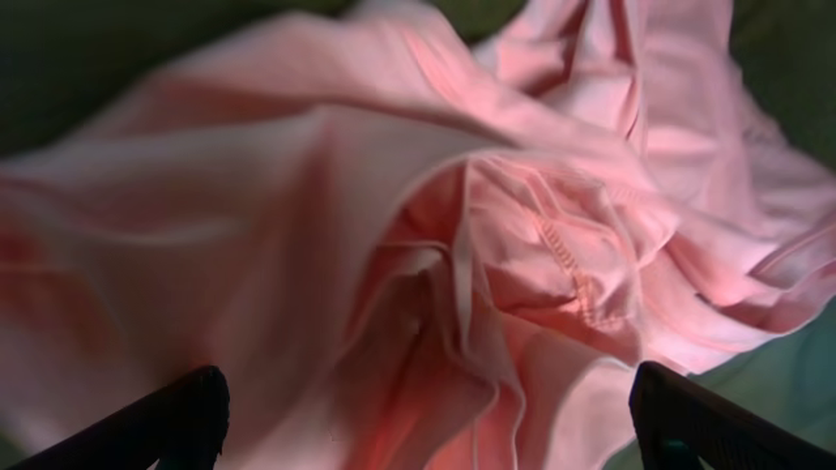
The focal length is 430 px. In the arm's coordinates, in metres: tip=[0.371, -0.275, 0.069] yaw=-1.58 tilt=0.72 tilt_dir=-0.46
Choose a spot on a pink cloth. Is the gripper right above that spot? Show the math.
Pink cloth: pixel (436, 324)
Spot straight below the gripper: (375, 366)
Error right in the image: about 0.017 m
Error up in the image: about 0.012 m
Image right, in the arm's axes = (cos(yaw), sin(yaw)) = (cos(-1.58), sin(-1.58)) = (-0.009, -1.000)
Image up, in the arm's axes = (-sin(yaw), cos(yaw)) = (1.000, -0.009)
Move = error right * image right + error up * image up = 0.017 * (-0.009, -1.000) + 0.012 * (1.000, -0.009) = (0.012, -0.017) m
Target = tip + move = (0.371, -0.275) + (0.012, -0.017) = (0.383, -0.292) m
Distance to move = sqrt(0.012^2 + (-0.017)^2) = 0.021 m
Lined up (within 0.02 m)? 0.021 >= 0.02, so no
